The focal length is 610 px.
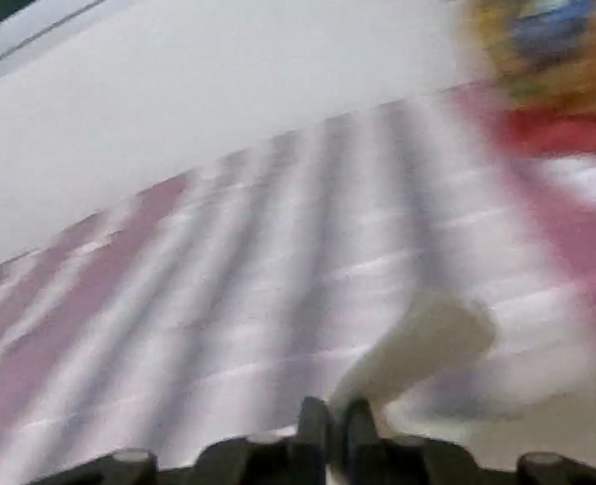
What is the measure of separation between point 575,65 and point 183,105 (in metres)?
0.895

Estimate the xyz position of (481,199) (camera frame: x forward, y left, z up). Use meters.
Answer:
(0.578, -0.178, 0.043)

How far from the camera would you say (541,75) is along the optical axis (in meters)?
0.481

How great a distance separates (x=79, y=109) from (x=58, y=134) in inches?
3.08

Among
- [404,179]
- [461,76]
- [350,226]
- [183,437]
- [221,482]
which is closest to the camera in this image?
[221,482]

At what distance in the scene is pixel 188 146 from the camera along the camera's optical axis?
123.0cm

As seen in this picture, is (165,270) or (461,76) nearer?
(165,270)

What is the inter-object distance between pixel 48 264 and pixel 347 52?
2.264 feet

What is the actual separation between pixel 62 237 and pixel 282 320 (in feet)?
2.941

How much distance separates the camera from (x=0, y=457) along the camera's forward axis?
47.8cm

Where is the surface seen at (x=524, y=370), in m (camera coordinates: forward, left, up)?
(0.333, -0.131, -0.074)

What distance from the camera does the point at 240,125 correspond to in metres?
1.206

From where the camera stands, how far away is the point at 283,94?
1.176m

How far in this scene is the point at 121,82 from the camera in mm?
1190

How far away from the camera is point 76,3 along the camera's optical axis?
1184 mm

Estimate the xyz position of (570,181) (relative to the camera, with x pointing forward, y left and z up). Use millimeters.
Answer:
(501, -239, 56)

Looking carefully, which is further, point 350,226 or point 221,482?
point 350,226

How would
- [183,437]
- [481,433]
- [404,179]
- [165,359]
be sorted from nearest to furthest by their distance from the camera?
[481,433], [183,437], [165,359], [404,179]

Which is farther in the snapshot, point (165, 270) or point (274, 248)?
point (165, 270)

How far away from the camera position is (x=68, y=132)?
123.6 centimetres

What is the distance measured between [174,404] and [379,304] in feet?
0.579

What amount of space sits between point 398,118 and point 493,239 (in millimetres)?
550

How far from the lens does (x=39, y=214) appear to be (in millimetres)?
1309
